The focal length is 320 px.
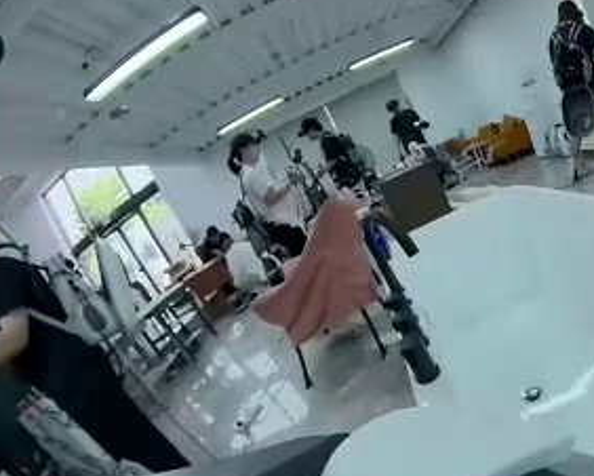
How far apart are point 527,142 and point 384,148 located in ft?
8.117

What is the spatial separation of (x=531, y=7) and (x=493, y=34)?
3.124 ft

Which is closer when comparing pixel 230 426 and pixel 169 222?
pixel 230 426

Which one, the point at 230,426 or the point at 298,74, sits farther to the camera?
the point at 298,74

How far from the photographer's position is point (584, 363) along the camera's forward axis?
2.369ft

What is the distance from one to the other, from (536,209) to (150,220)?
6313 mm

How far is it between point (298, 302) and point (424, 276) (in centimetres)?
67.8

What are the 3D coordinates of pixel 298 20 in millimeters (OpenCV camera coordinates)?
(-144, -2574, 3565)

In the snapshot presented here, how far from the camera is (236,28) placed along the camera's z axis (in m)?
3.293

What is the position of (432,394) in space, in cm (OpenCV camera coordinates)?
(22.6, 28.2, 48.3)

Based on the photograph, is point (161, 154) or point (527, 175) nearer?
point (527, 175)

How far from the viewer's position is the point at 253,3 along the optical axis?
3.008m

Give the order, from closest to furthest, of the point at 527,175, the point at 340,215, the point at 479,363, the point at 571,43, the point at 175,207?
the point at 479,363 → the point at 340,215 → the point at 571,43 → the point at 527,175 → the point at 175,207

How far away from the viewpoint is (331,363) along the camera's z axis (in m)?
1.992

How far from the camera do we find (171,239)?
614.3cm

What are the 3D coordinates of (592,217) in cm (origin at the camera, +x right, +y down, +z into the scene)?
(91.3, -9.2, 71.1)

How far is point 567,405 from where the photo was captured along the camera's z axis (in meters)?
0.644

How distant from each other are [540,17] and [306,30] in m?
3.007

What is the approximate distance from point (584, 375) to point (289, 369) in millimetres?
1882

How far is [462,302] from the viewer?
1.342 meters

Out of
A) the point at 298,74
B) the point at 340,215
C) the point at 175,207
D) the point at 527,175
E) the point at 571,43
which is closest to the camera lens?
the point at 340,215

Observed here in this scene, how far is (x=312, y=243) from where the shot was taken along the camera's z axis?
5.169 feet

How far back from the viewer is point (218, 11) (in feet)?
9.557
